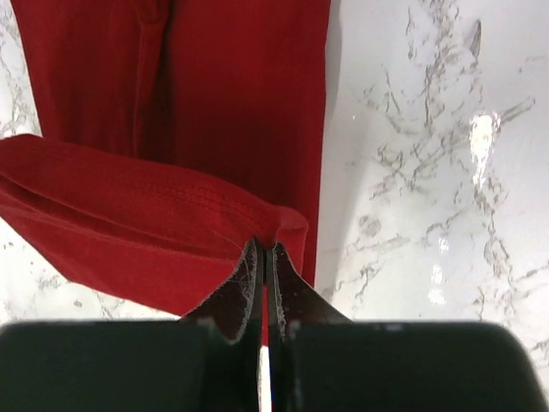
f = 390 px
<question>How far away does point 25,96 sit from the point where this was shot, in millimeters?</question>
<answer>281 millimeters from the camera.</answer>
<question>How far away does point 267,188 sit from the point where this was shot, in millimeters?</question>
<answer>222 millimeters from the camera.</answer>
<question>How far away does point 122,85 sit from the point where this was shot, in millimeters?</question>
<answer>235 millimeters from the camera.</answer>
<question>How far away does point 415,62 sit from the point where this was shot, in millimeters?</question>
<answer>180 millimeters from the camera.</answer>
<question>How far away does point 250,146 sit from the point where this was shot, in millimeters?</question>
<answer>215 millimeters from the camera.</answer>
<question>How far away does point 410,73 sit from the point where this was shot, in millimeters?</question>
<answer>183 millimeters from the camera.</answer>
